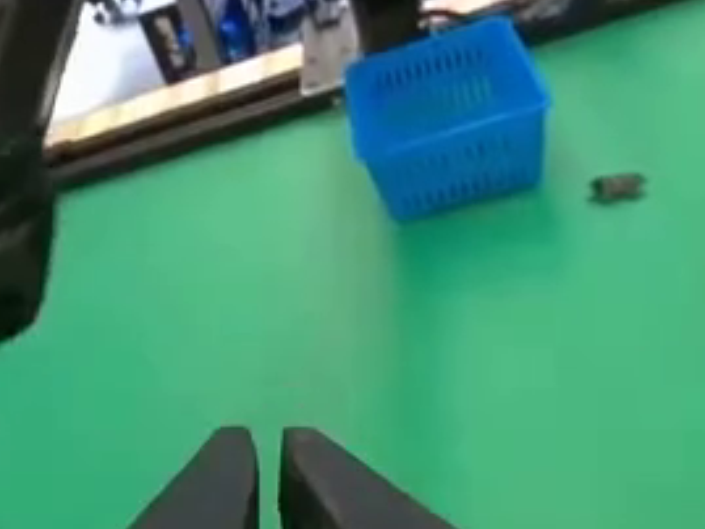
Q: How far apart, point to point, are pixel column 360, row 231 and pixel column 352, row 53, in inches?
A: 9.1 in
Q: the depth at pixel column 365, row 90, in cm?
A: 62.6 cm
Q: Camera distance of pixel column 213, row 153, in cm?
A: 73.3 cm
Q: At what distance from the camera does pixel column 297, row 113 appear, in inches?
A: 28.7 in
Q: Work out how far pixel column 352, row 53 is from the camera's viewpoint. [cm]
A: 73.7 cm
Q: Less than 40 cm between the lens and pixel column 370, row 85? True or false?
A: false
